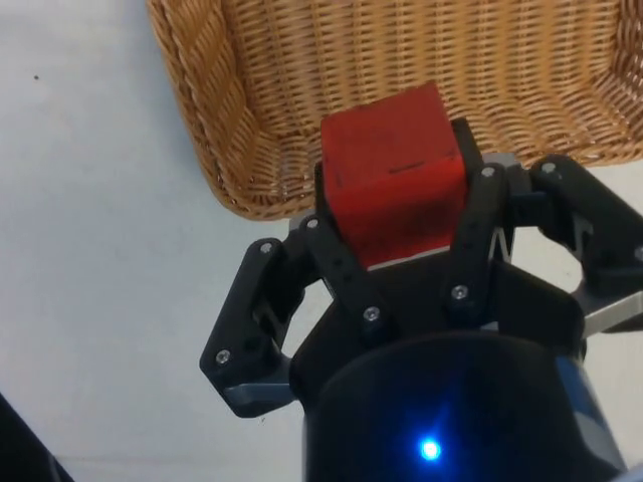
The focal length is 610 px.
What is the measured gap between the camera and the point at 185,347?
569mm

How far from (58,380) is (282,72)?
38.1cm

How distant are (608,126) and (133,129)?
0.31m

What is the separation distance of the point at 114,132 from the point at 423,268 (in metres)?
0.32

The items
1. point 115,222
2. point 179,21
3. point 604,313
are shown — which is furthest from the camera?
point 115,222

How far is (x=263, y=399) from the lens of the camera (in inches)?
6.27

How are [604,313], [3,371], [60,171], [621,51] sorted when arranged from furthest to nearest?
1. [3,371]
2. [60,171]
3. [621,51]
4. [604,313]

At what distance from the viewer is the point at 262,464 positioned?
0.72 metres

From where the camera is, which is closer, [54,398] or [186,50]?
[186,50]

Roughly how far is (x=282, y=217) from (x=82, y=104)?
0.494 feet

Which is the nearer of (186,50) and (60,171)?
(186,50)

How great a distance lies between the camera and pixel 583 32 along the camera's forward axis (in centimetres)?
38.7

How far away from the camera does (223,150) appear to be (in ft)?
1.22

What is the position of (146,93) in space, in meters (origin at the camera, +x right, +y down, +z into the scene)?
(-0.116, -0.103, 0.401)

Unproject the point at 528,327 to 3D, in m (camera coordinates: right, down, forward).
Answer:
(0.044, 0.016, 0.130)

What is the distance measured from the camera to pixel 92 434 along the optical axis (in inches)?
25.52

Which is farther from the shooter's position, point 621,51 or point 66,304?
point 66,304

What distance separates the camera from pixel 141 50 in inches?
15.05

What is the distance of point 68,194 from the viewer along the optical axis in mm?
447

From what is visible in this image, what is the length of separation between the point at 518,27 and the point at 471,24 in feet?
0.10

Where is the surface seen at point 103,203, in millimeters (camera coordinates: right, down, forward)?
(-163, -36, 455)

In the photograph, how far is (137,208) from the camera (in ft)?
1.51

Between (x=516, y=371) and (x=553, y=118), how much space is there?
1.078 ft
